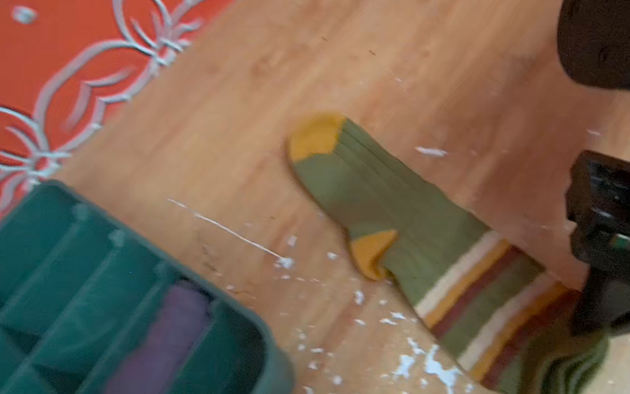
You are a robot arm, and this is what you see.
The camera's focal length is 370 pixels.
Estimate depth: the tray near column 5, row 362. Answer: 0.314 metres.
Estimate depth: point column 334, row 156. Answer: 0.390 metres.
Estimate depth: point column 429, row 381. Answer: 0.266 metres.
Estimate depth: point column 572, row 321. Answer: 0.243 metres.
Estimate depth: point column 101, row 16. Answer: 0.511 metres.
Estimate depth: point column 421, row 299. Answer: 0.298 metres.
